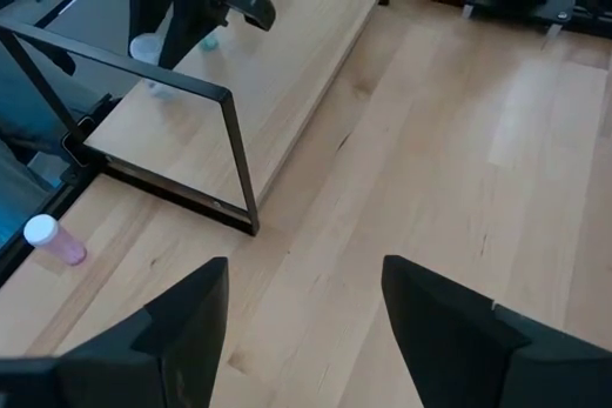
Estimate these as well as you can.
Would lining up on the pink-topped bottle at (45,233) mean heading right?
no
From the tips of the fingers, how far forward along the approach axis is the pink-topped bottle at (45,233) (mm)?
199
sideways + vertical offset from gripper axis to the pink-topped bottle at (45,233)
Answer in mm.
213 to the left, 77 down
